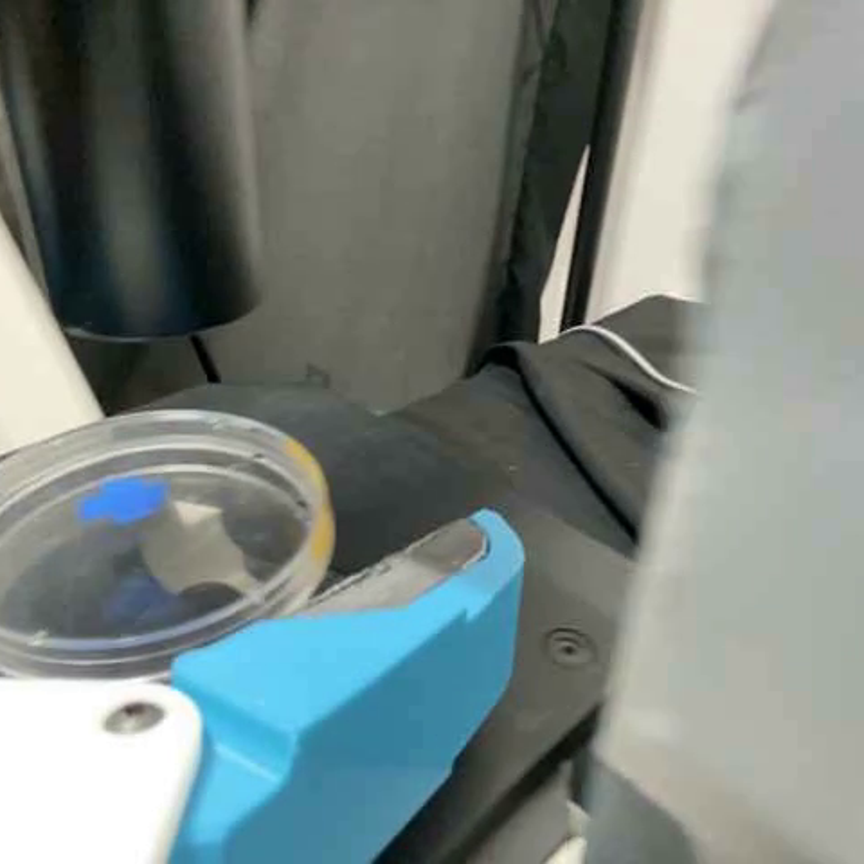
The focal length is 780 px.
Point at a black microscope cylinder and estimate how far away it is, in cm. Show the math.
Pixel: (126, 162)
Edge pixels: (20, 173), (252, 160)
Apparent span = √((252 - 20)² + (173 - 160)²) = 232 px
Physical span ≈ 4.2 cm
Distance from the camera = focal length × physical span / apparent span = 780 × 4.2 / 232 = 14.1 cm
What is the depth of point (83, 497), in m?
0.215
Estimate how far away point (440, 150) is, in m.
0.891
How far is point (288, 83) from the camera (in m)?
0.785
